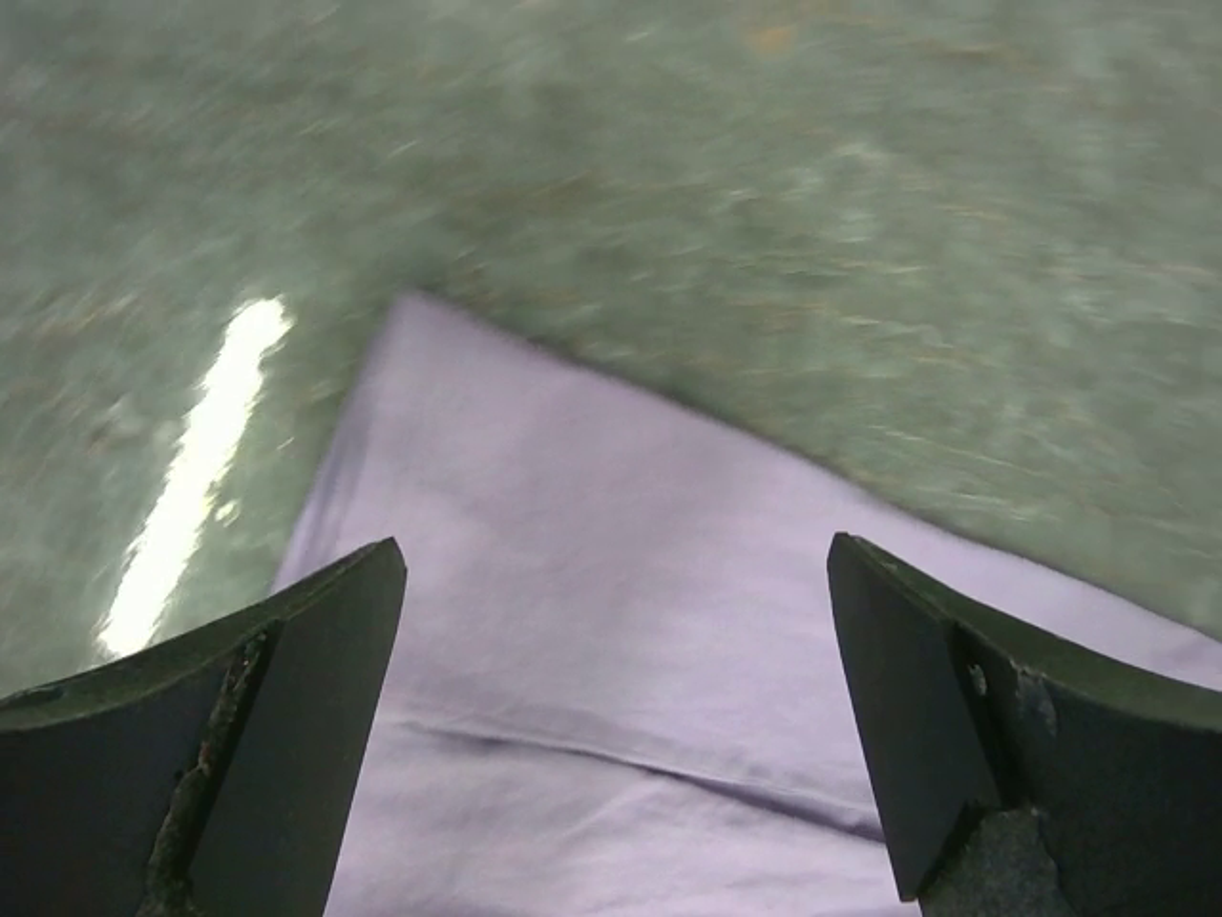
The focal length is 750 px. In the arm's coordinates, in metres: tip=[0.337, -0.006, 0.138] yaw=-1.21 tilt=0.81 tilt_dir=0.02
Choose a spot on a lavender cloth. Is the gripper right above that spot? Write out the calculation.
Lavender cloth: at (613, 730)
Where the gripper would land: (500, 472)
Offset right in the image: about 0.043 m
Offset up in the image: about -0.105 m
Image right, in the arm's axes = (cos(yaw), sin(yaw)) = (cos(-1.21), sin(-1.21)) = (0.353, -0.936)
Image up, in the arm's axes = (-sin(yaw), cos(yaw)) = (0.936, 0.353)
Move = offset right * image right + offset up * image up = 0.043 * (0.353, -0.936) + (-0.105) * (0.936, 0.353) = (-0.083, -0.077) m
Goal = tip + move = (0.337, -0.006) + (-0.083, -0.077) = (0.254, -0.083) m
Distance to move = sqrt((-0.083)^2 + (-0.077)^2) = 0.113 m
Lined up (within 0.02 m)? 0.113 >= 0.02, so no
